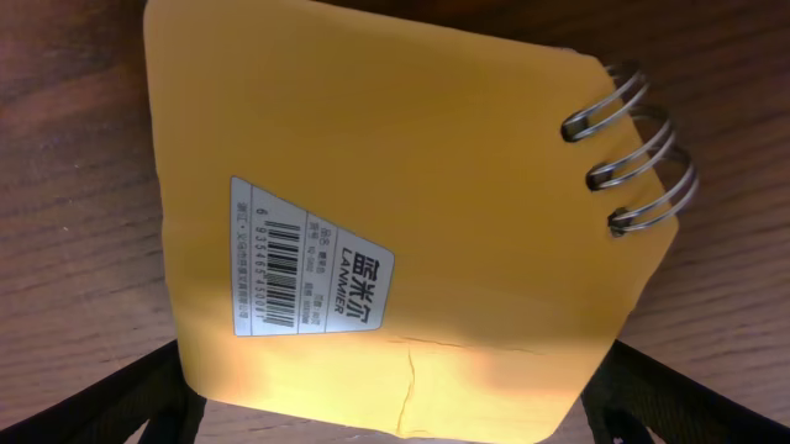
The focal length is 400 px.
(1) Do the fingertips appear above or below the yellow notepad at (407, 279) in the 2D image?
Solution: In the 2D image, the fingertips are below the yellow notepad at (407, 279).
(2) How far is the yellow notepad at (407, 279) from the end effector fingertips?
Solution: I estimate 1.6 in.
